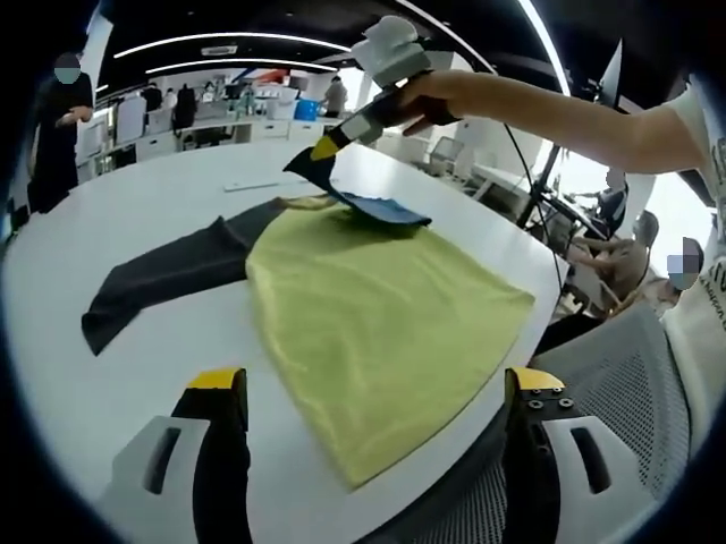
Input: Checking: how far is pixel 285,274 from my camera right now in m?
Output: 0.271 m
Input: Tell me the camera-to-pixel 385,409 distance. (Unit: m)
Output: 0.172 m
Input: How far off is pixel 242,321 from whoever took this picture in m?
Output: 0.209 m
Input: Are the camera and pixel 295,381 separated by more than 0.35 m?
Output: no
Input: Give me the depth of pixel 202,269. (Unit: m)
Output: 0.240 m
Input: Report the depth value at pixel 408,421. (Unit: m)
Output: 0.167 m
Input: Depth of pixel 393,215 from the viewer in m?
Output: 0.447 m
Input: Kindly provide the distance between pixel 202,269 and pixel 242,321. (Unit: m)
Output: 0.099 m
